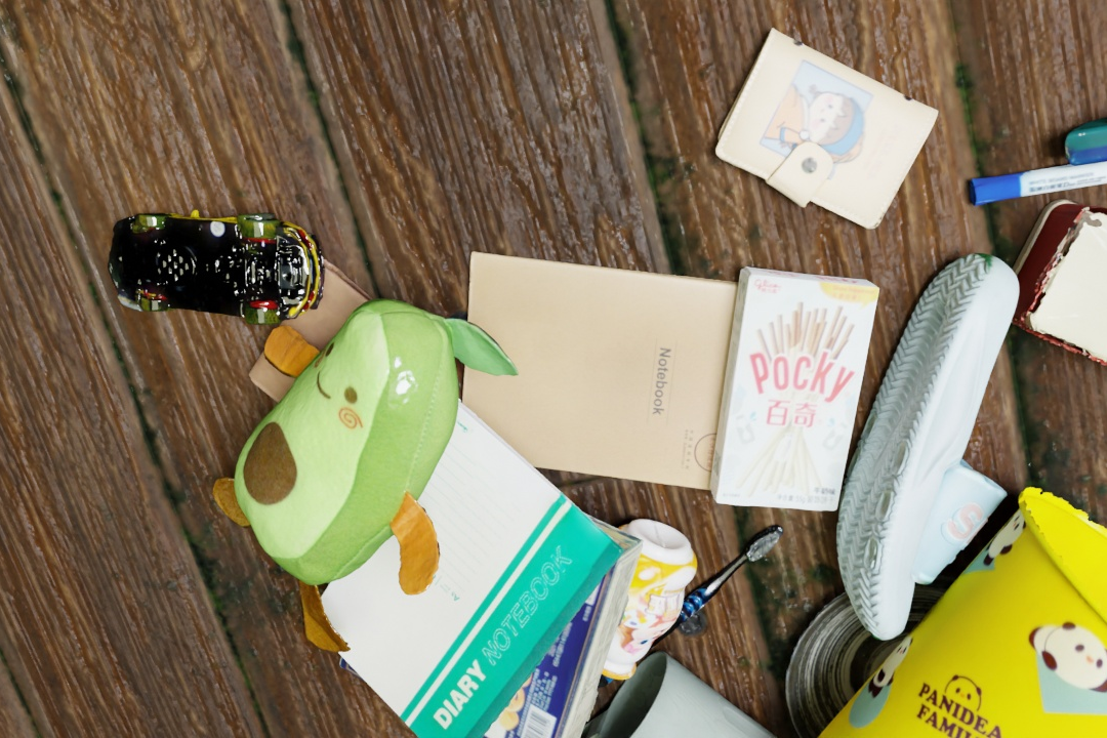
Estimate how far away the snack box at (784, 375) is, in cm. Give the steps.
Opposite edges: (808, 273), (775, 508)
Physical span ≈ 15.6 cm
Span in the image = √((808 − 775)² + (508 − 273)²) = 237 px
Focal length ≈ 940 px
Depth = focal length × physical span ÷ span in the image = 940 × 15.6 ÷ 237 = 61.9 cm
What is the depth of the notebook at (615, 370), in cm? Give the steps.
Opposite edges: (466, 370), (722, 402)
Physical span ≈ 17.6 cm
Span in the image = √((722 − 466)² + (402 − 370)²) = 258 px
Depth = focal length × physical span ÷ span in the image = 940 × 17.6 ÷ 258 = 64.1 cm
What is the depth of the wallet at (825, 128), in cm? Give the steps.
Opposite edges: (740, 90), (908, 174)
Physical span ≈ 11.7 cm
Span in the image = √((908 − 740)² + (174 − 90)²) = 188 px
Depth = focal length × physical span ÷ span in the image = 940 × 11.7 ÷ 188 = 58.5 cm
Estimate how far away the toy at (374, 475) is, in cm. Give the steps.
Opposite edges: (498, 344), (307, 633)
Physical span ≈ 21.4 cm
Span in the image = √((498 − 307)² + (633 − 344)²) = 346 px
Depth = focal length × physical span ÷ span in the image = 940 × 21.4 ÷ 346 = 58.1 cm
